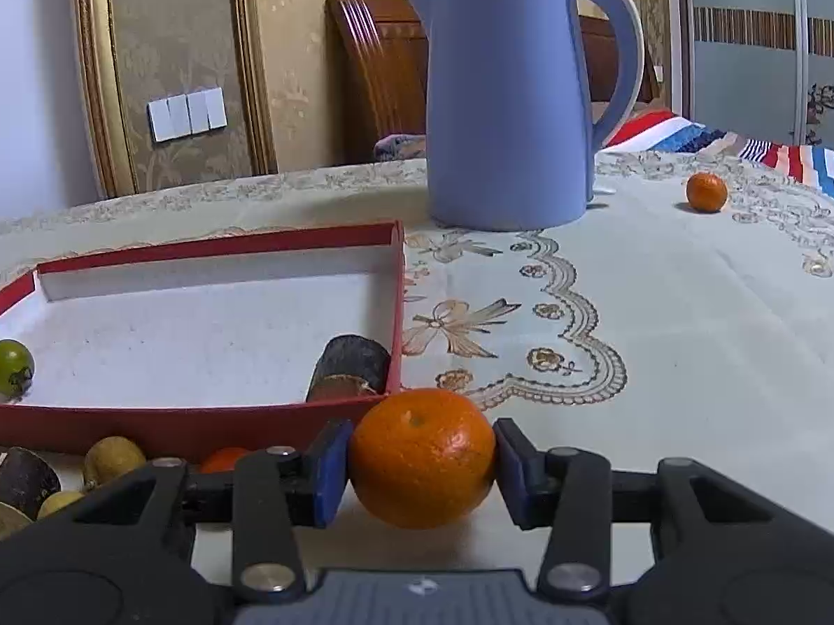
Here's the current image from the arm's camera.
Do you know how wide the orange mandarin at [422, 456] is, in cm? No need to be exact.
roughly 4cm
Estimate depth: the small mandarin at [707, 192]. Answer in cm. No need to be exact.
roughly 44cm
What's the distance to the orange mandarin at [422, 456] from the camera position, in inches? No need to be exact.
roughly 5in
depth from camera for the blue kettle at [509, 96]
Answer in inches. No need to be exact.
roughly 15in
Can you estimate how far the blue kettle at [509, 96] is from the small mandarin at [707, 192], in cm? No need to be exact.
roughly 22cm
